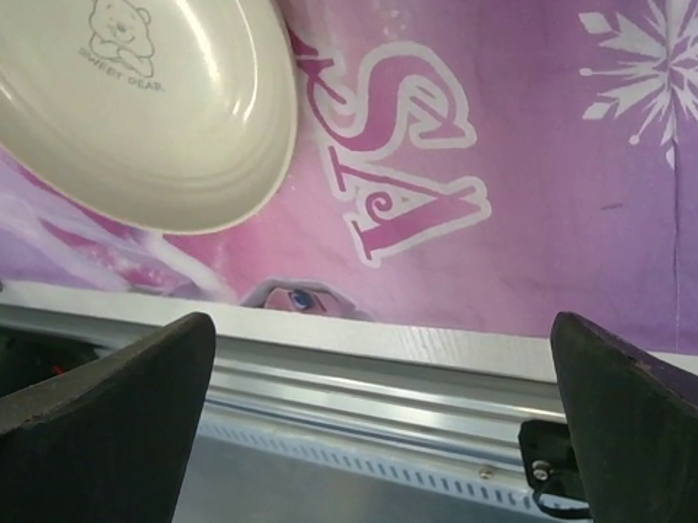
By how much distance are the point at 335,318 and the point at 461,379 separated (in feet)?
0.291

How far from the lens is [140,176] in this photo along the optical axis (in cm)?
33.2

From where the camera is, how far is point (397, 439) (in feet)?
1.416

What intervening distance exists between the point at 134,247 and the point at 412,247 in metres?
0.210

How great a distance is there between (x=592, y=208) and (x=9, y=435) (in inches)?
8.56

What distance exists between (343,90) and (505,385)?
0.669 feet

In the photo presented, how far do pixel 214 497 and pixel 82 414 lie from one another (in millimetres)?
678

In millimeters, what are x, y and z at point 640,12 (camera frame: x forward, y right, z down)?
(174, 95, -81)

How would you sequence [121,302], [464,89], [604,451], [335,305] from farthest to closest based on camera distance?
1. [121,302]
2. [335,305]
3. [464,89]
4. [604,451]

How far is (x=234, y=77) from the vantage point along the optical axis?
0.262m

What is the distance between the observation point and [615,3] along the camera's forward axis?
176 millimetres

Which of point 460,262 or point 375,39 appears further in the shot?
point 460,262

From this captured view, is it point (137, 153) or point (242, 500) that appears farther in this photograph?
point (242, 500)

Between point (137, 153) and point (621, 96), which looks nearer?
point (621, 96)

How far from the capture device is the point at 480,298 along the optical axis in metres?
0.292

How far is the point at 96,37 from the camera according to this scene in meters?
0.281

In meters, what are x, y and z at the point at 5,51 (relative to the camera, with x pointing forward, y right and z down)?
(0.305, -0.178, -0.109)

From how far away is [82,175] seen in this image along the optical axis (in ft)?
1.096

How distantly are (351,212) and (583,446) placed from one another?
188 millimetres

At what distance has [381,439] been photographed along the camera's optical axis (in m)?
0.441

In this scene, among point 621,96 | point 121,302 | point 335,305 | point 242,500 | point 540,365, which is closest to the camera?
point 621,96

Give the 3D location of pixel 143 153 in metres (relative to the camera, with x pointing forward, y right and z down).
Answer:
(0.325, -0.114, -0.061)

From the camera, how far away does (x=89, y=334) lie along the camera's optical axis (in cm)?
54.2
